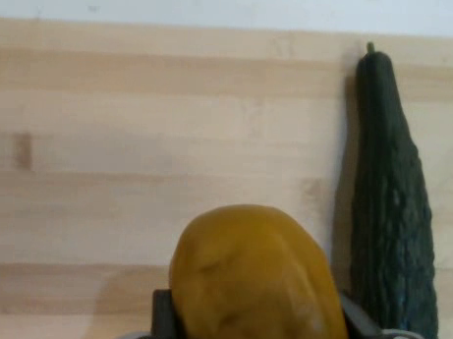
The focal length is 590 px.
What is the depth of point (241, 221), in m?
0.164
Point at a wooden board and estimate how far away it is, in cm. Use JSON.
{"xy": [76, 140], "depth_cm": 29.6}
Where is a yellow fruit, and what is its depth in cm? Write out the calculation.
Pixel: (256, 302)
Opposite edges: (185, 330), (338, 296)
Span in the image = √((338 − 185)² + (330 − 296)²) = 157 px
Actual span ≈ 4.1 cm
Depth = focal length × actual span / span in the image = 590 × 4.1 / 157 = 15.4 cm
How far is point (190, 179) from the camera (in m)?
0.295
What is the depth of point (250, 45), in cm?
32.6
